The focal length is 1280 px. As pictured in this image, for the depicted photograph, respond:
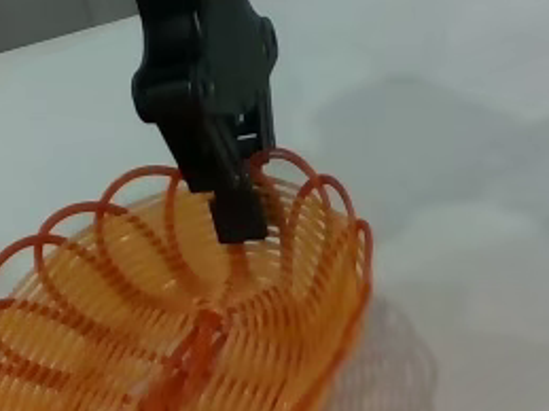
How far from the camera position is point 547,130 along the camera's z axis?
59.9cm

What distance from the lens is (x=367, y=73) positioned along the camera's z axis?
668mm

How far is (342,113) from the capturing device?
63.6 centimetres

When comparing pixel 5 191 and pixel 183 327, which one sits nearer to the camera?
pixel 183 327

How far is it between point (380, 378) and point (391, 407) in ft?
0.053

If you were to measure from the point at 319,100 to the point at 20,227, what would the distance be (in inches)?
6.58

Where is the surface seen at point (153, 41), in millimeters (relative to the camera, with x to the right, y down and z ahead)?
(-40, -55, 426)

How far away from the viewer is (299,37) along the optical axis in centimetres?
71.6

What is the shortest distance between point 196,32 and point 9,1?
1489 mm

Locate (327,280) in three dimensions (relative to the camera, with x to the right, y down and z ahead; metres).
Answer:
(0.019, 0.027, 0.453)

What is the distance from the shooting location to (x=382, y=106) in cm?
63.5

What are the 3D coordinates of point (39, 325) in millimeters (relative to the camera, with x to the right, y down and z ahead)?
(-86, 44, 463)

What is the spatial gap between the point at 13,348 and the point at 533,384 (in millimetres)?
183

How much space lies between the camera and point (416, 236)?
1.766ft

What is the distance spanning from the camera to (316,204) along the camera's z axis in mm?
476

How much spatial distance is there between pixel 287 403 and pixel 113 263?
99mm

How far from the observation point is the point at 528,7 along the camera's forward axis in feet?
2.332

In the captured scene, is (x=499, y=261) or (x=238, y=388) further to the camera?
(x=499, y=261)

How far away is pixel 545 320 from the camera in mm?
483
